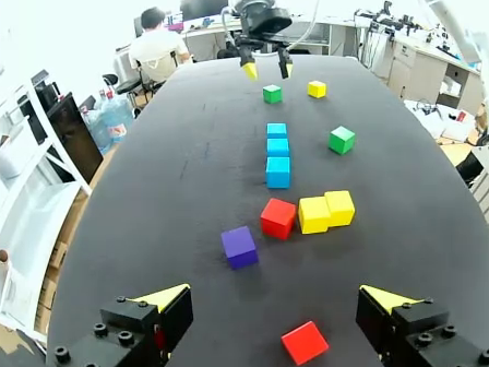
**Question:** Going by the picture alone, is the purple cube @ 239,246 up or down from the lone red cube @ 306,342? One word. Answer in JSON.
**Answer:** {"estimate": "up"}

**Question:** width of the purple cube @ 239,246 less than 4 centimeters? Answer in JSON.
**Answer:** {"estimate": true}

